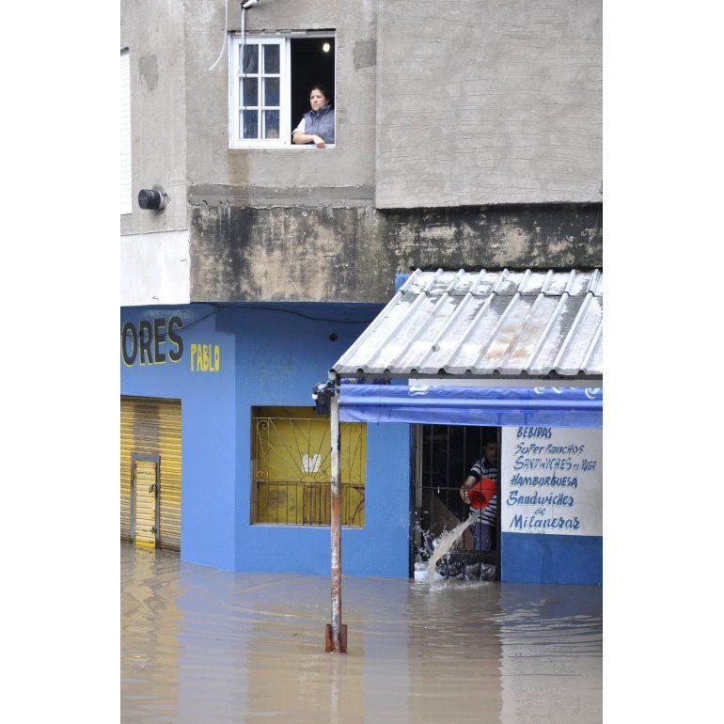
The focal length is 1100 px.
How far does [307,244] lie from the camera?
1195 centimetres

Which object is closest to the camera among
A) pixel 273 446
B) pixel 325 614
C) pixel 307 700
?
pixel 307 700

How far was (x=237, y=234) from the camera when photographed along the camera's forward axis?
12.0 meters

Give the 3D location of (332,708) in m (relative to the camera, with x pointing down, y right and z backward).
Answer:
(2.55, -0.22, -8.12)

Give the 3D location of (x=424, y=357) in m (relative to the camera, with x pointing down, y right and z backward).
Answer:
(-0.04, 0.53, -9.26)

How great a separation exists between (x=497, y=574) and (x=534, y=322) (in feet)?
12.1

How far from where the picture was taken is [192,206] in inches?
474

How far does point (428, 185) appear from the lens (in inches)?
459

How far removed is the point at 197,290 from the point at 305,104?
2.45 metres

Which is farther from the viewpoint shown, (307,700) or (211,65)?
(211,65)

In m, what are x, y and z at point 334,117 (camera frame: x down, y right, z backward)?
(-2.69, -0.31, -12.12)

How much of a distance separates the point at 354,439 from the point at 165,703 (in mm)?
5315

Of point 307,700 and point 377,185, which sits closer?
point 307,700

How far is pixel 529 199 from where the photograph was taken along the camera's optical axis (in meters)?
11.5

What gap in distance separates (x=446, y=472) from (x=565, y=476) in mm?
1489

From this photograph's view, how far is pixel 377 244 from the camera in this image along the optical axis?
39.0 feet

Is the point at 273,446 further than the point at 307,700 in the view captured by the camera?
Yes

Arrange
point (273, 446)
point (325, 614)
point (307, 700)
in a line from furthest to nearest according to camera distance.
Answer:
1. point (273, 446)
2. point (325, 614)
3. point (307, 700)

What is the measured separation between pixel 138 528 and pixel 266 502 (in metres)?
2.22

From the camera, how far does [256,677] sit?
29.0 feet

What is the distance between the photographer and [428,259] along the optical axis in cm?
1186

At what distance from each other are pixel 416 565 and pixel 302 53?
238 inches

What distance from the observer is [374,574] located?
12.7 meters
